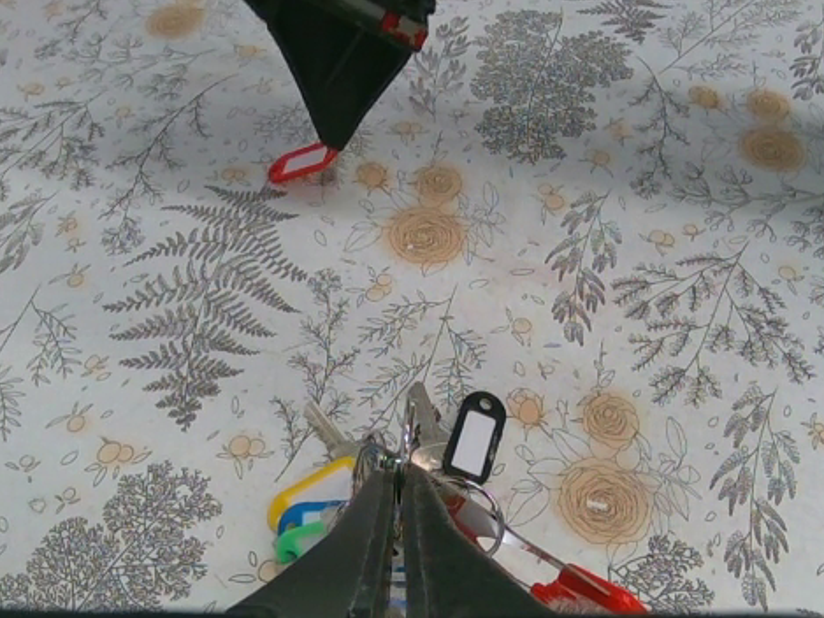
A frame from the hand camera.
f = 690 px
Going by the photo, to move the yellow tag at (331,485) to where the black tag at (468,459) is, would you go right or left?
1: right
2: left
Answer: 1: right
Can you tell me whether moving the gripper 50 mm forward would leave its fingertips short of the yellow tag at (331,485)?
1: No
2: Yes
Answer: 2: Yes
